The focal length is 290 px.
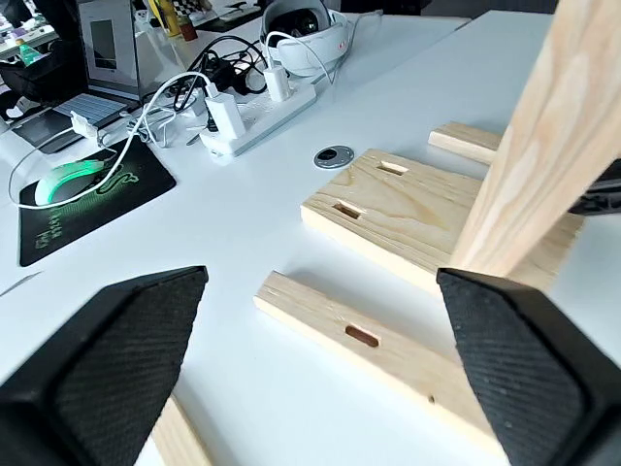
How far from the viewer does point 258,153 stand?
45.6 centimetres

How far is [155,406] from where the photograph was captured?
7.0 centimetres

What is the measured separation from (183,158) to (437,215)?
0.419m

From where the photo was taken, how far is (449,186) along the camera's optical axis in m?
0.297

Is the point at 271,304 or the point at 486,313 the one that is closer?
the point at 486,313

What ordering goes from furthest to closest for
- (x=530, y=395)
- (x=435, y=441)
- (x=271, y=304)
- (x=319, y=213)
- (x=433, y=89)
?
(x=433, y=89) > (x=319, y=213) > (x=271, y=304) > (x=435, y=441) > (x=530, y=395)

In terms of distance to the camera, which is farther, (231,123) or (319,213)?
(231,123)

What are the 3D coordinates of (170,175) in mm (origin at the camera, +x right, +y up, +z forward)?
(-231, 126, 462)

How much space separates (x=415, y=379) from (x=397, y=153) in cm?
29.7

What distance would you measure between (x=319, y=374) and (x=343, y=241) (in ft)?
0.431

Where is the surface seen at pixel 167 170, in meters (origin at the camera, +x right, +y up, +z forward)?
(-0.242, 0.137, 0.475)

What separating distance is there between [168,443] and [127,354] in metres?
0.191

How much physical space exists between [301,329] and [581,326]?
208 millimetres

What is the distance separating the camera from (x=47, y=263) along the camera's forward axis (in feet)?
1.180

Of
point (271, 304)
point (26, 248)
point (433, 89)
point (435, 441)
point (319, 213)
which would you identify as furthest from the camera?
point (433, 89)

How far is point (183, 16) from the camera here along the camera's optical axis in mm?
1081

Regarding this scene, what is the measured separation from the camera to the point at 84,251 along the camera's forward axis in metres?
0.366

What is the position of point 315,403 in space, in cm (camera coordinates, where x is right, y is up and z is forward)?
(-0.1, -10.4, 20.6)

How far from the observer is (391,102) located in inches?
19.44

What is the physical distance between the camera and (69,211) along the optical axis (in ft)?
1.437

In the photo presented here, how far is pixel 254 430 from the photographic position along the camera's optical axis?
201mm

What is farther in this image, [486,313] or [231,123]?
[231,123]

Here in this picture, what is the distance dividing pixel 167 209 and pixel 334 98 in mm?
359
